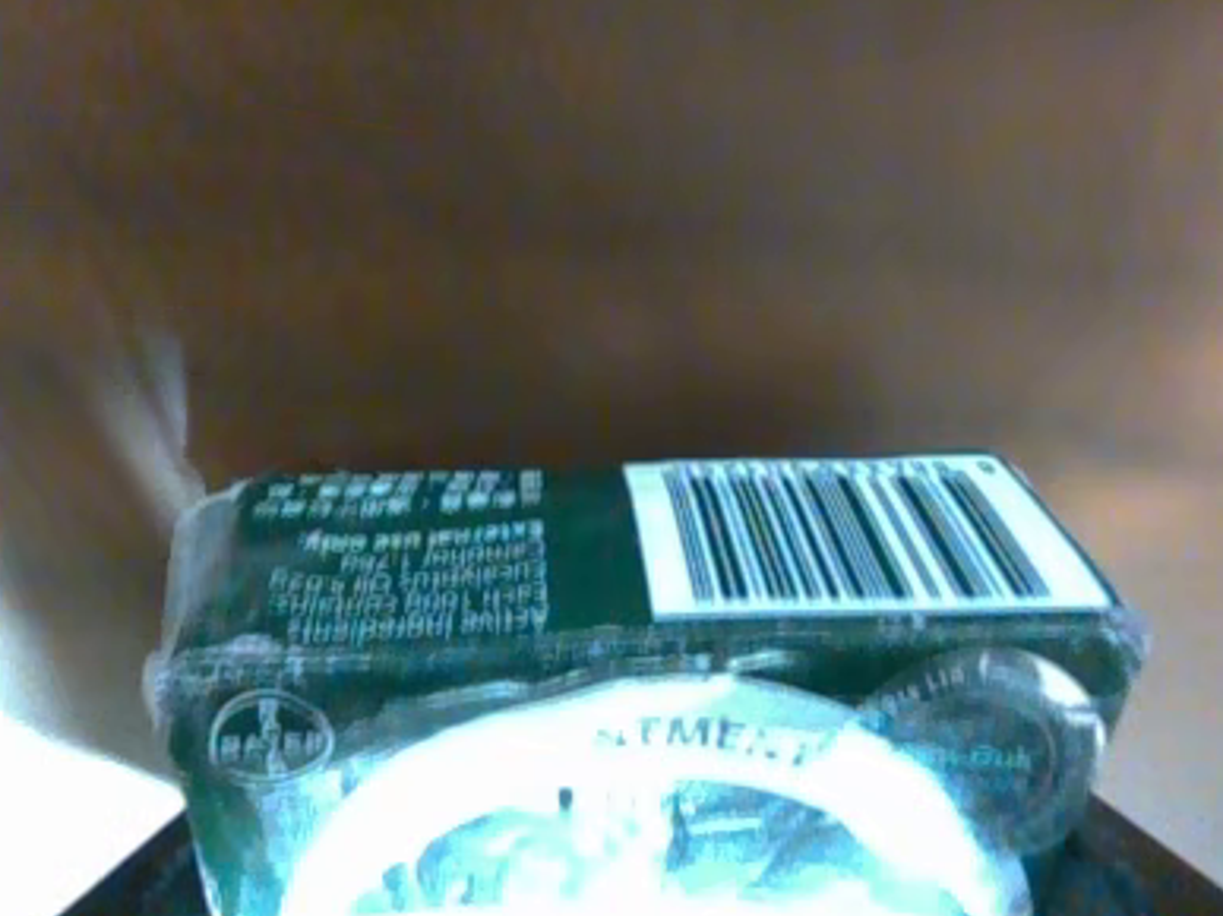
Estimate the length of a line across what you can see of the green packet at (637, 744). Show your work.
Physical size ≈ 5.9 cm
Edge pixels: (169, 747), (1104, 743)
Size in pixels = √((1104 − 169)² + (747 − 743)²) = 935 px
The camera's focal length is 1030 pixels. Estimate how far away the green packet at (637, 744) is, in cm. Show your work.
Distance from the camera = focal length × physical size / size in pixels = 1030 × 5.9 / 935 = 6.5 cm
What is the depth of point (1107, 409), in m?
0.102
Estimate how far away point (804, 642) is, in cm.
6.1
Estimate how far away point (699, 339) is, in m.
0.086
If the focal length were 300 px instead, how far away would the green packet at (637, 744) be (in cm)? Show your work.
Distance from the camera = focal length × physical size / size in pixels = 300 × 5.9 / 935 = 1.9 cm
